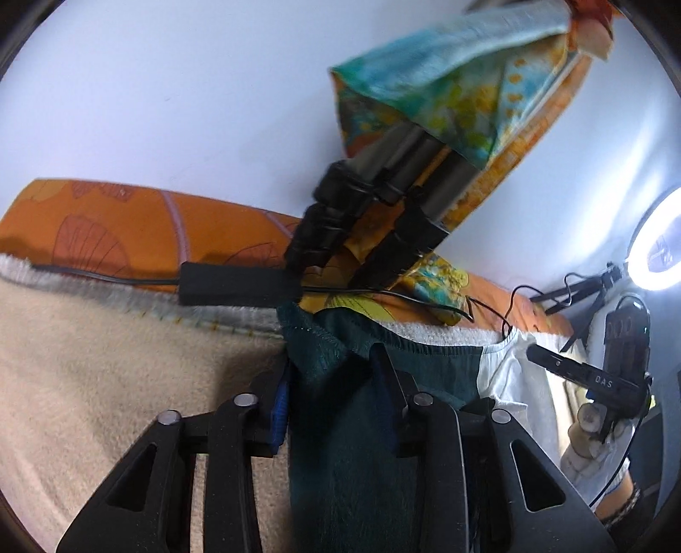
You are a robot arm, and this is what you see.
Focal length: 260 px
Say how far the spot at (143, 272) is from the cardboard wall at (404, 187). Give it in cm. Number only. no cardboard wall in this image
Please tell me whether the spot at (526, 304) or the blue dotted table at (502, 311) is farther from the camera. blue dotted table not visible
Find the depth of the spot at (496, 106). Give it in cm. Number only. 6.9
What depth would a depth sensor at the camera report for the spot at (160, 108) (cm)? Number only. 10.2
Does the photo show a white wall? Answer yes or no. yes
